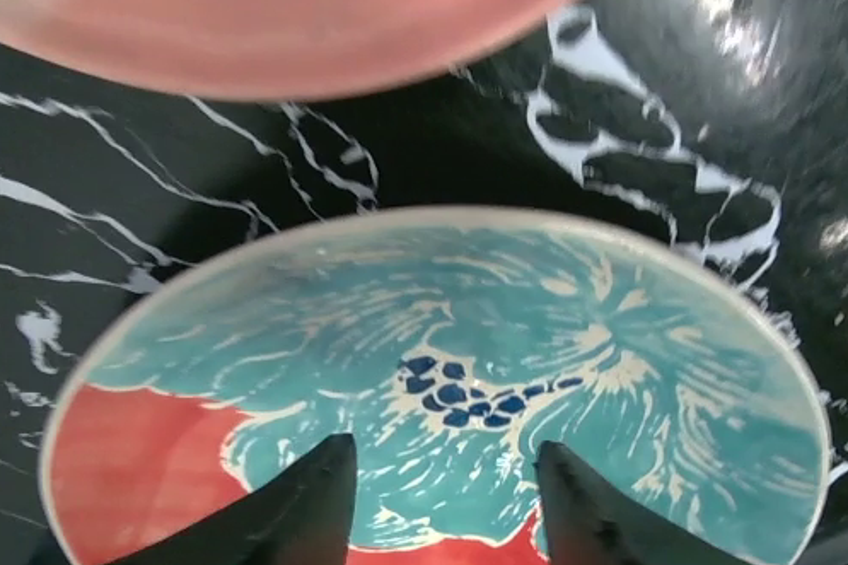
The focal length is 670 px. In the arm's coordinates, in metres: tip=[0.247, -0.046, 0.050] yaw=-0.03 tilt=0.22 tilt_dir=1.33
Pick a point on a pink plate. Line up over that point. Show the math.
Pink plate: pixel (231, 24)
Going straight down, the gripper lands at: (441, 367)
Error right in the image ≈ -0.040 m
Error up in the image ≈ 0.081 m
Image right, in the arm's axes = (cos(yaw), sin(yaw)) = (cos(-0.03), sin(-0.03)) = (1.000, -0.030)
Image up, in the arm's axes = (-sin(yaw), cos(yaw)) = (0.030, 1.000)
Move = error right × image right + error up × image up = -0.040 × (1.000, -0.030) + 0.081 × (0.030, 1.000) = (-0.038, 0.082) m
Target = tip + move = (0.247, -0.046) + (-0.038, 0.082) = (0.209, 0.036) m
Length of the move = √((-0.038)² + 0.082²) = 0.090 m
Already lined up (within 0.02 m)? 0.090 ≥ 0.02, so no
